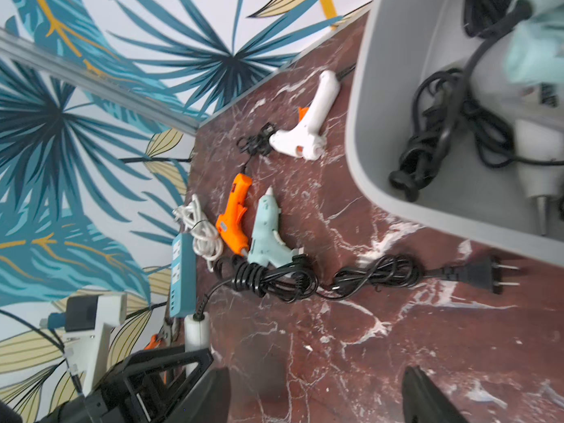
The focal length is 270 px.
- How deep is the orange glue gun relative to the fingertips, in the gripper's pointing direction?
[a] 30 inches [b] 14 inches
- b
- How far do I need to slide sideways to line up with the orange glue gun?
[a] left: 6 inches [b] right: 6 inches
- a
